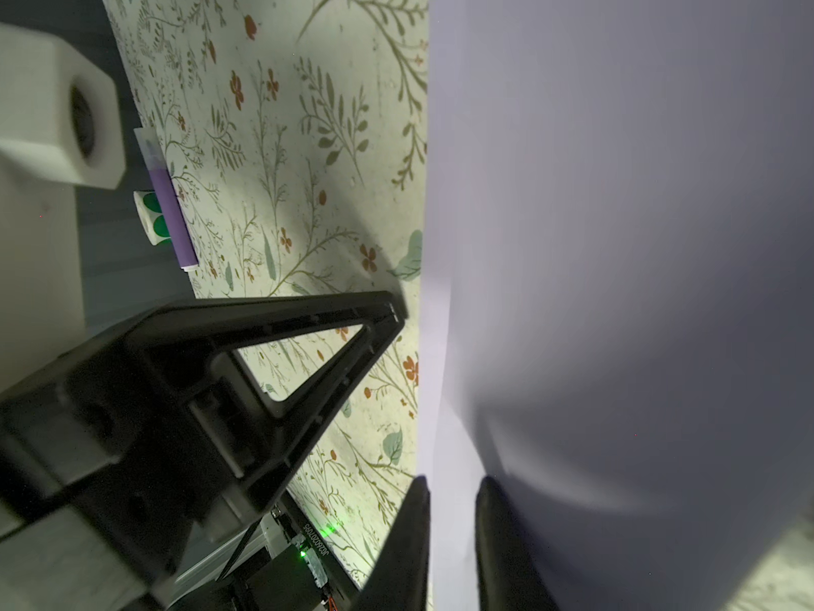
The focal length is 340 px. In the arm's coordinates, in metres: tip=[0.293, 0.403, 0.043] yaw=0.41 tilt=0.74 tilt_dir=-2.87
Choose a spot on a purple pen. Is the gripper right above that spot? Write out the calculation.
Purple pen: at (146, 134)
Going straight down, the gripper lands at: (518, 435)
Gap right in the image ≈ -0.420 m
Gap up in the image ≈ 0.098 m
Image right, in the arm's axes = (cos(yaw), sin(yaw)) = (cos(0.41), sin(0.41)) = (0.917, 0.399)
Image up, in the arm's axes = (-sin(yaw), cos(yaw)) = (-0.399, 0.917)
Move = gap right · image right + gap up · image up = -0.420 · (0.917, 0.399) + 0.098 · (-0.399, 0.917) = (-0.424, -0.078) m
Target = tip + move = (0.293, 0.403) + (-0.424, -0.078) = (-0.131, 0.325) m
Length of the move = √((-0.424)² + (-0.078)²) = 0.431 m
Lined up (within 0.02 m)? 0.431 ≥ 0.02, so no
